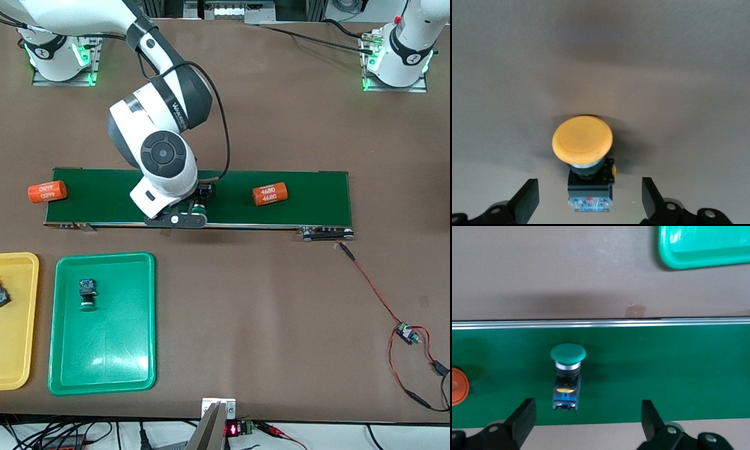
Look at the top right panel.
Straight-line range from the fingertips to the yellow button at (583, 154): 6.7 cm.
